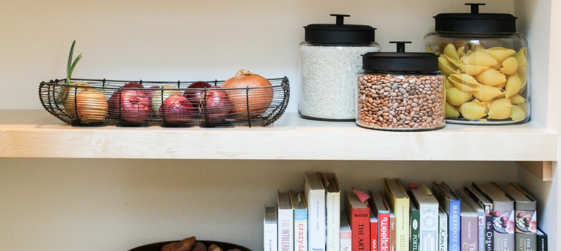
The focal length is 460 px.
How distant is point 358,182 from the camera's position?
1.15 metres

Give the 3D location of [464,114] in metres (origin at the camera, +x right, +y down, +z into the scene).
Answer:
(0.37, -0.02, 0.93)

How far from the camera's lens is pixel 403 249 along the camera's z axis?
3.14ft

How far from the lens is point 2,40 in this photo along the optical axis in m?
1.11

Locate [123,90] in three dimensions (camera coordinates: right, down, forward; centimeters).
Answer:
(-30, -7, 87)

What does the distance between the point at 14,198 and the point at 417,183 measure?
40.1 inches

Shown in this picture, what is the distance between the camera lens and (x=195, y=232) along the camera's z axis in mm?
1187

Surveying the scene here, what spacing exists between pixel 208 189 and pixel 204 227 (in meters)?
0.10

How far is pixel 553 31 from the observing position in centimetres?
85

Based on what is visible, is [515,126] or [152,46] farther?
[152,46]

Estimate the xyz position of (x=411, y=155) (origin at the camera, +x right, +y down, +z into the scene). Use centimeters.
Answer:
(23, 5, 82)

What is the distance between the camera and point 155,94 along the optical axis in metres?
0.89

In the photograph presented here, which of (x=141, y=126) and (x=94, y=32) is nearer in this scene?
(x=141, y=126)

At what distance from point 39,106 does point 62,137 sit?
0.36 metres

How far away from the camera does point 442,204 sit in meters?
1.01

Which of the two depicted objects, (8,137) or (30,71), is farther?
(30,71)

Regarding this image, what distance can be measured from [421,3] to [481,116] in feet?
1.06

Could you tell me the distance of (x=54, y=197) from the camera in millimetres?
1176

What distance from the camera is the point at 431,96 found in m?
0.82

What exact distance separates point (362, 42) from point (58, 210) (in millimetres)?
864

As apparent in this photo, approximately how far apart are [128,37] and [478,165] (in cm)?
91
